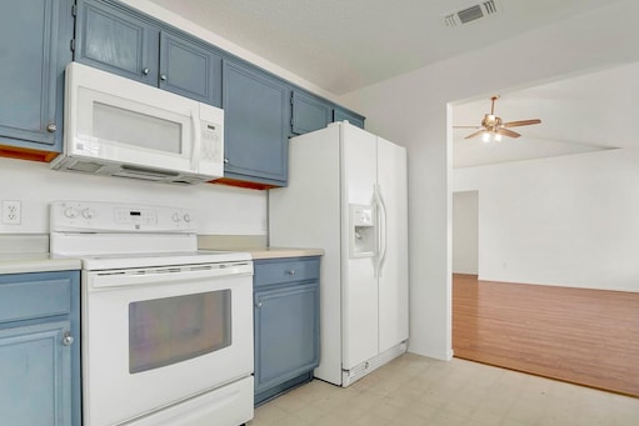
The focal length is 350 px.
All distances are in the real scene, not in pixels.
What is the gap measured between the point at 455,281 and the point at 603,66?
5644 millimetres

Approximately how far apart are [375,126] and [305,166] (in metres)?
1.16

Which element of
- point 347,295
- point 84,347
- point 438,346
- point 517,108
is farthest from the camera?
point 517,108

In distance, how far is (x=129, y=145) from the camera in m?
1.71

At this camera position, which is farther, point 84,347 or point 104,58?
point 104,58

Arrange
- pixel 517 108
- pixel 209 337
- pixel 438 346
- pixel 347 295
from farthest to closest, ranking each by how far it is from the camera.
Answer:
1. pixel 517 108
2. pixel 438 346
3. pixel 347 295
4. pixel 209 337

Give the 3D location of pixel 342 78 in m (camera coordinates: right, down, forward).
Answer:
(0.21, -1.26, 3.35)

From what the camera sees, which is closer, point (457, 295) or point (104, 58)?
point (104, 58)

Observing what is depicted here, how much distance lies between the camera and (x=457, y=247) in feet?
28.8

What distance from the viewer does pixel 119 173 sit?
1.89 m

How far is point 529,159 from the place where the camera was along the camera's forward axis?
7173mm

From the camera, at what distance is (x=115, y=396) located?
134cm

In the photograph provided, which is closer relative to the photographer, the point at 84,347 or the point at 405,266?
the point at 84,347

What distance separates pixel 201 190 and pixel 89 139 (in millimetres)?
894

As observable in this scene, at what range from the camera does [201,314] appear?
1678mm

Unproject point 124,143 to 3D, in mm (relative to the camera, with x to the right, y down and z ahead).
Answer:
(-965, -342, 1703)

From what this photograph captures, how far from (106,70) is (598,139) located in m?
7.18

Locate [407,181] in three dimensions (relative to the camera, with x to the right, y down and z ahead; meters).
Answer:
(0.78, -0.27, 3.13)

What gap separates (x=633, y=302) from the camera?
5111 mm

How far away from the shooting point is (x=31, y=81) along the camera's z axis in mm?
1497

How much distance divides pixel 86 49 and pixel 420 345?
3.09m

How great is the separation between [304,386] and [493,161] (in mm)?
6893

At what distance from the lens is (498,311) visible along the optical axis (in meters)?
4.58
